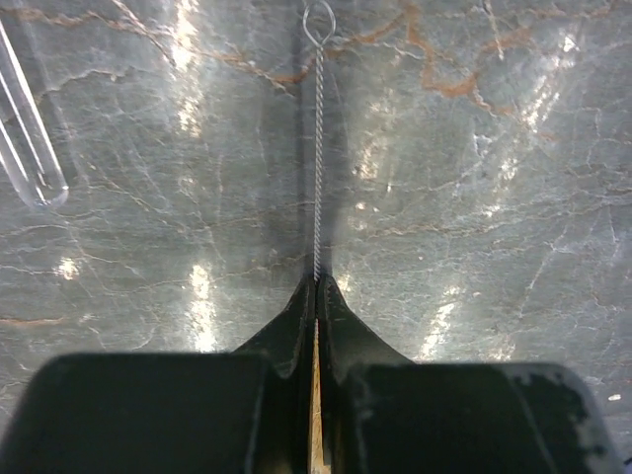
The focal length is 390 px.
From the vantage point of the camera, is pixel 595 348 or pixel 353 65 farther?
pixel 595 348

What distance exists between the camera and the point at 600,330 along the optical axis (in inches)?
7.10

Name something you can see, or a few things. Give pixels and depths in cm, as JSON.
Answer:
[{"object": "tube brush", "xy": [317, 148], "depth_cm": 11.8}]

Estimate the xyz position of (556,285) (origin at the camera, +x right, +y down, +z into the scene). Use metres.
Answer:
(0.098, 0.020, 0.161)

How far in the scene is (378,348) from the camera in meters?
0.082

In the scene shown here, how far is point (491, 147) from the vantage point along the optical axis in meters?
0.121

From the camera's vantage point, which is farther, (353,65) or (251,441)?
(353,65)

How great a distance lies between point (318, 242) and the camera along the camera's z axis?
139 millimetres

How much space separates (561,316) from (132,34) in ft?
0.634

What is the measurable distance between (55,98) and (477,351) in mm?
190

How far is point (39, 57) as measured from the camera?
0.322 feet

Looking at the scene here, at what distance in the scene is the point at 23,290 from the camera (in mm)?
143

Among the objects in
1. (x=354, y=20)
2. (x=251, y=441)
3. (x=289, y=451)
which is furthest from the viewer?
(x=354, y=20)

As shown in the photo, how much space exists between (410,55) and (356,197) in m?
0.045

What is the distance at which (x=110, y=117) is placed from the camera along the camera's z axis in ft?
0.355

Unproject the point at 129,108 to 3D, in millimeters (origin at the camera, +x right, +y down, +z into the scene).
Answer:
(-53, -36, 107)

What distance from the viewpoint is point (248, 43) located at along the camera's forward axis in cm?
10.0

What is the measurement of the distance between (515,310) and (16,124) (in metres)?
0.192
